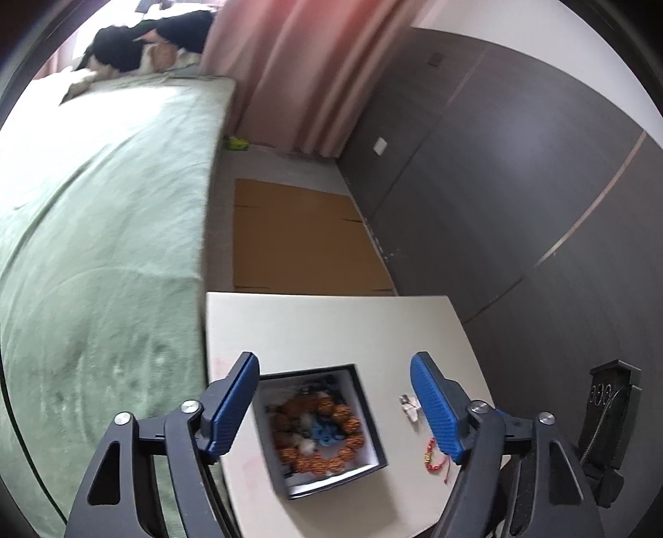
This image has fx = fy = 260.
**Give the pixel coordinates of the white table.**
x=331, y=323

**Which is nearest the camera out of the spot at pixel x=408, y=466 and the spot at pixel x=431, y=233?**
The spot at pixel x=408, y=466

